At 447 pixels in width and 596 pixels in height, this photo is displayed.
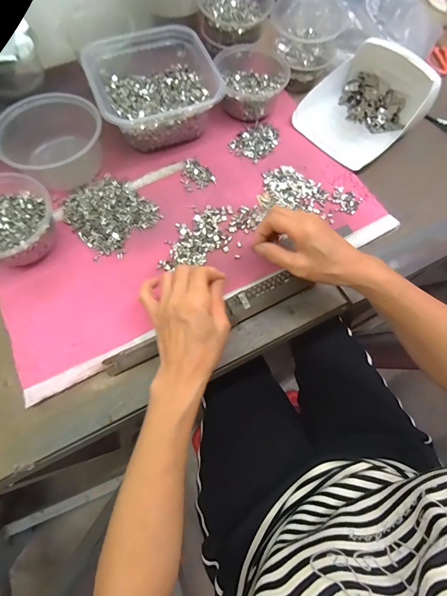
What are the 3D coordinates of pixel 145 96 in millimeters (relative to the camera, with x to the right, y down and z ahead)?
(-124, -317, 493)

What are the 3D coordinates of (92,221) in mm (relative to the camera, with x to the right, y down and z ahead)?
(-175, -103, 420)

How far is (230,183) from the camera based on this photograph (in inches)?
18.23

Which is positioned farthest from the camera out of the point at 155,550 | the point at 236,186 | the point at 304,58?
the point at 304,58

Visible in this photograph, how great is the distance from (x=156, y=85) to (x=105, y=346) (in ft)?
1.371

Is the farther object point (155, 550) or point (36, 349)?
point (36, 349)

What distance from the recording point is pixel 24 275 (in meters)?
0.399

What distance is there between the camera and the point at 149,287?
13.53 inches

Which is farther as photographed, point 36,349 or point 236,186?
point 236,186

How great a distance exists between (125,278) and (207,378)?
0.577 ft

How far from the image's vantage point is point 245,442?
0.551m

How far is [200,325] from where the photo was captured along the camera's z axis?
0.301m

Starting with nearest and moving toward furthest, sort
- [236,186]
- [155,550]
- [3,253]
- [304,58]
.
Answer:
[155,550] → [3,253] → [236,186] → [304,58]

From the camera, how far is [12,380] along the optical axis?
0.365m

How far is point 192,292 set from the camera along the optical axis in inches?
12.23

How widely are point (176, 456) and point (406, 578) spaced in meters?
0.192

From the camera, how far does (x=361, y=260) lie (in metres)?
0.330

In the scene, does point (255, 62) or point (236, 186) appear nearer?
point (236, 186)

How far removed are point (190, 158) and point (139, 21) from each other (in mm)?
259

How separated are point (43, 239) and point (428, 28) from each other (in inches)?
30.61

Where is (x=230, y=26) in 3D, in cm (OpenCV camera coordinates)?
(1.0, -41.3, 47.6)

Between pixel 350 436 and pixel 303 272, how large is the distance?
293 millimetres

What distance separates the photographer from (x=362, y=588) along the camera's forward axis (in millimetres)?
211
